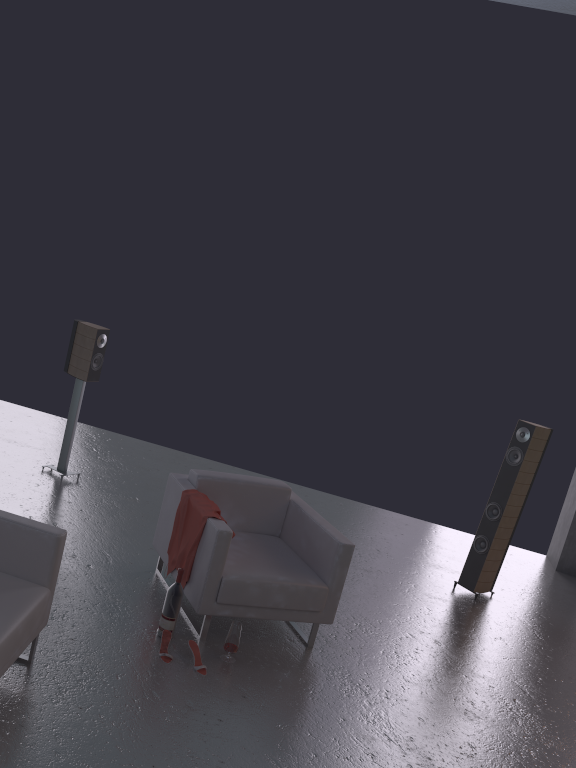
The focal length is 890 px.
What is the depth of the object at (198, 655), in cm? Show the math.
Edge pixels: (190, 639), (203, 675)
Physical span ~ 21.6 cm
Span in pixels = sqrt((203 - 190)**2 + (675 - 639)**2) = 38 px
Distance = focal length * physical span / span in pixels = 890 * 21.6 / 38 = 505.9 cm
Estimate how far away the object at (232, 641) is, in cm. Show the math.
Edge pixels: (238, 621), (226, 661)
Physical span ~ 24.3 cm
Span in pixels = sqrt((238 - 226)**2 + (661 - 621)**2) = 42 px
Distance = focal length * physical span / span in pixels = 890 * 24.3 / 42 = 514.9 cm
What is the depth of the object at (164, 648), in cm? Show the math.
Edge pixels: (166, 629), (166, 662)
Physical span ~ 19.0 cm
Span in pixels = 662 - 629 = 33 px
Distance = focal length * physical span / span in pixels = 890 * 19.0 / 33 = 512.4 cm
